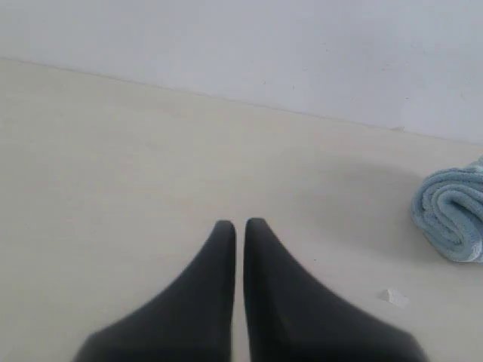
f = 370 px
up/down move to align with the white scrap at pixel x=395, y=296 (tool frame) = 0.17 metres down.
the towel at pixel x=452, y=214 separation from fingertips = 0.33 metres.
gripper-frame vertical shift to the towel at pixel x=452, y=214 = 0.11 metres down.
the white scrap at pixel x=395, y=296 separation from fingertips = 0.29 metres.
